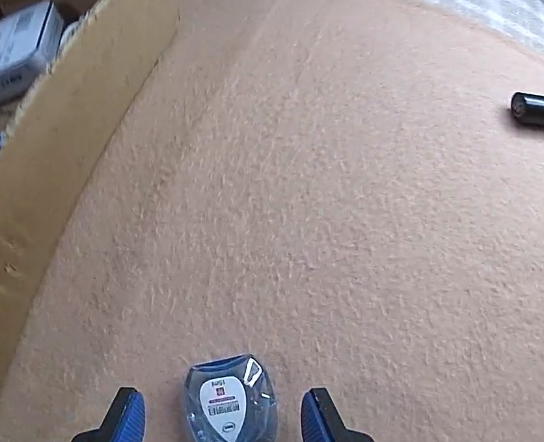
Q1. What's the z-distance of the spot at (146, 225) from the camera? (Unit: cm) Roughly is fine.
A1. 16

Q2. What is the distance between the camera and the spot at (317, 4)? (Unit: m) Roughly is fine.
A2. 0.22

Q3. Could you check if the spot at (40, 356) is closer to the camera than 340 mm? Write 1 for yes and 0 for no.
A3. 1

